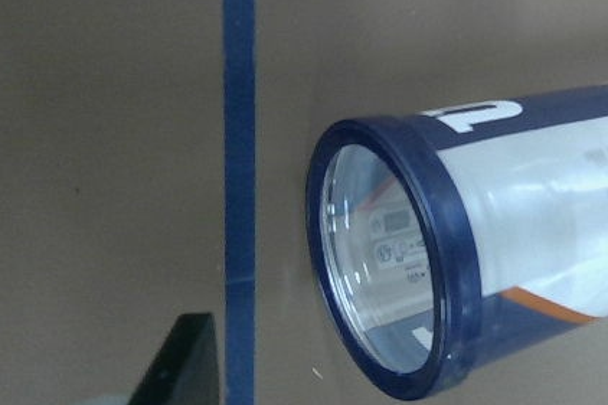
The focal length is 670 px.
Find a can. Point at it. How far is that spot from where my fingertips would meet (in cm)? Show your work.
Where the fingertips would meet: at (417, 326), depth ≈ 15.9 cm
Can: at (480, 229), depth ≈ 16.0 cm
Ahead = object depth - fingertip depth = 16.0 - 15.9 = 0.1 cm
Right of the fingertips ≈ 1.5 cm
Down from the fingertips ≈ -2.3 cm
Total distance = sqrt(ahead^2 + right^2 + down^2) = sqrt(0.1^2 + 1.5^2 + (-2.3)^2) = 2.7 cm
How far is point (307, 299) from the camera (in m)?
0.227
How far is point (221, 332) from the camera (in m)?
0.213
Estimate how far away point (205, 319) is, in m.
0.140
